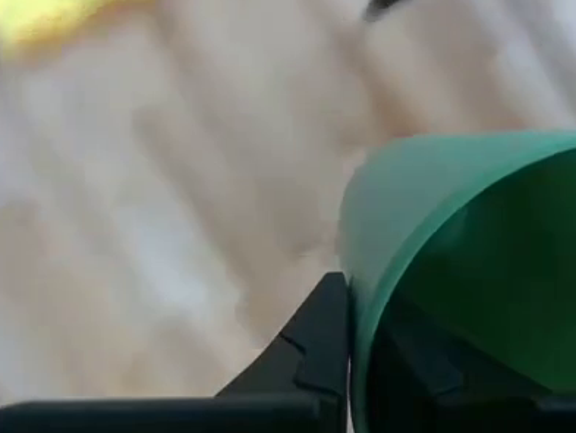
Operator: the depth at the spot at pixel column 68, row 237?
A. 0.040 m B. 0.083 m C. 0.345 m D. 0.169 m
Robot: C
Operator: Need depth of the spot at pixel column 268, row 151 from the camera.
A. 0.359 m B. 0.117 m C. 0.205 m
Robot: A
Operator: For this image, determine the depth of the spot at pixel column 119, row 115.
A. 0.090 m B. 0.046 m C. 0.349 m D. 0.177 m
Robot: C
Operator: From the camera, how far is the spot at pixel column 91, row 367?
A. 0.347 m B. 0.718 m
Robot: A
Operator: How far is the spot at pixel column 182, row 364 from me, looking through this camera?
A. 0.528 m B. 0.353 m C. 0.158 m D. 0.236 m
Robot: B
